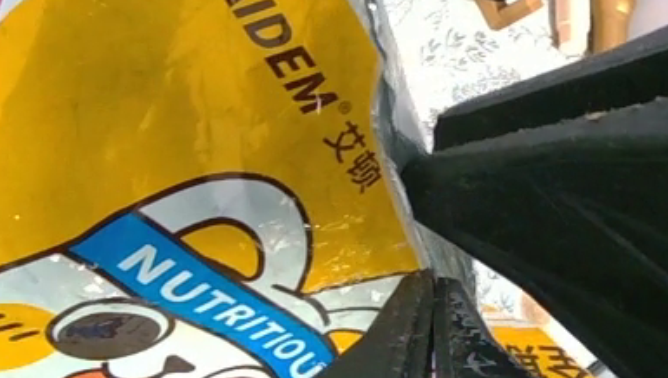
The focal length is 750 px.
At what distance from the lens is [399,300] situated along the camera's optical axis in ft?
0.420

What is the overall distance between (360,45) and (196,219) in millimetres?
51

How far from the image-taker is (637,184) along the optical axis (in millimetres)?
101

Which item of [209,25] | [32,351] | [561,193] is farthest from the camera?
[32,351]

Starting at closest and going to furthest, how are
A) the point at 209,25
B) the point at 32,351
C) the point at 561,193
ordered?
the point at 561,193 < the point at 209,25 < the point at 32,351

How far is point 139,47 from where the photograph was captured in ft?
0.484

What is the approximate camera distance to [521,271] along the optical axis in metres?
0.126

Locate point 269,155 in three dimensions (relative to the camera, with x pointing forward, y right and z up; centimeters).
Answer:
(15.6, -1.2, 0.7)

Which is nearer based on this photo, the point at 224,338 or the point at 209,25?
the point at 209,25

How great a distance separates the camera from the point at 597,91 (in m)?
0.129

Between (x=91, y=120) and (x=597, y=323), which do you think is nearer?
(x=597, y=323)

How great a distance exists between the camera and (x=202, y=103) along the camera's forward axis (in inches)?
5.98

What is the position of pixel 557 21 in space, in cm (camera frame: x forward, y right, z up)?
(68.1, 21.1, 15.8)

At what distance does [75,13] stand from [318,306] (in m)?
0.077

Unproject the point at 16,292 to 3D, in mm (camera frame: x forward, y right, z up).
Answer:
(161, -64, -21)

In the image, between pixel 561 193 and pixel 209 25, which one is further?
pixel 209 25

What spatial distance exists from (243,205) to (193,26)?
3.8 centimetres

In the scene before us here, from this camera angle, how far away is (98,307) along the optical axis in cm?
16.6

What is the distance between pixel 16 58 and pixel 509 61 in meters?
0.534

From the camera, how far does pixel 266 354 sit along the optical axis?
0.176 meters

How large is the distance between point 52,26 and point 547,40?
596 mm

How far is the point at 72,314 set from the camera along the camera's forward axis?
0.545ft

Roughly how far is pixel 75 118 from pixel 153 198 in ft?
0.070
